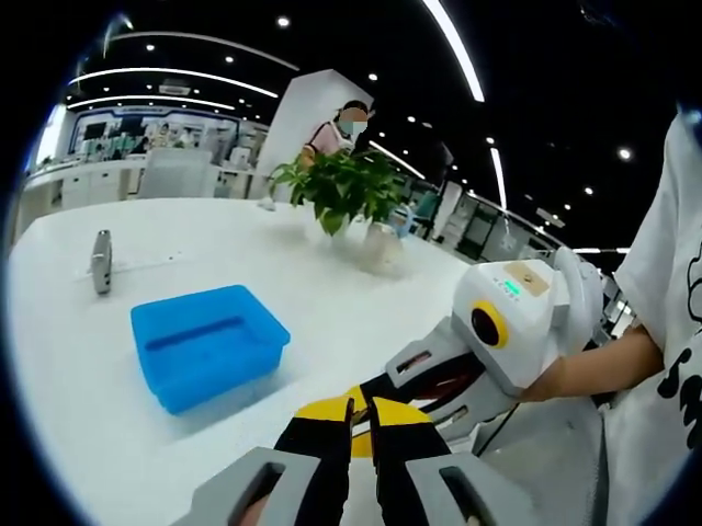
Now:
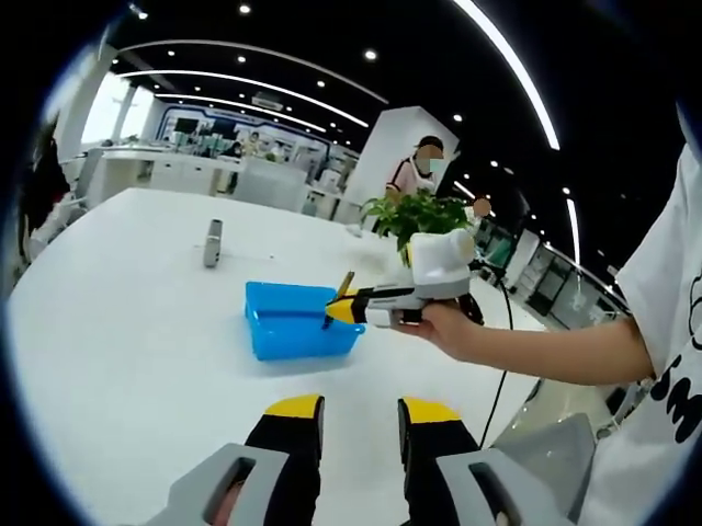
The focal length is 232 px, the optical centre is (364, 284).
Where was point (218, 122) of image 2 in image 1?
[126, 119]
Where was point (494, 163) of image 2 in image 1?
[411, 119]
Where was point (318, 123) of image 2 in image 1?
[227, 101]
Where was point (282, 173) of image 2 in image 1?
[189, 158]
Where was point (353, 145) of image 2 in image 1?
[263, 118]
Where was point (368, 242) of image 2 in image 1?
[282, 215]
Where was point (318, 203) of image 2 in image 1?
[231, 184]
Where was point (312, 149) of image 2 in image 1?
[221, 129]
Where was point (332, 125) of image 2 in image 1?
[241, 101]
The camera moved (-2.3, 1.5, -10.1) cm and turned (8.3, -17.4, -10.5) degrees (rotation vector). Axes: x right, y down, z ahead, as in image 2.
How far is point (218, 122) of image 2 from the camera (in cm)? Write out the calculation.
Match in image 1: (126, 119)
Lens distortion: too large to triangulate
Depth ~ 324.1 cm
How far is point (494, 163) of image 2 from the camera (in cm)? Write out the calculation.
Match in image 1: (411, 119)
Lens distortion: too large to triangulate
Depth ~ 333.2 cm
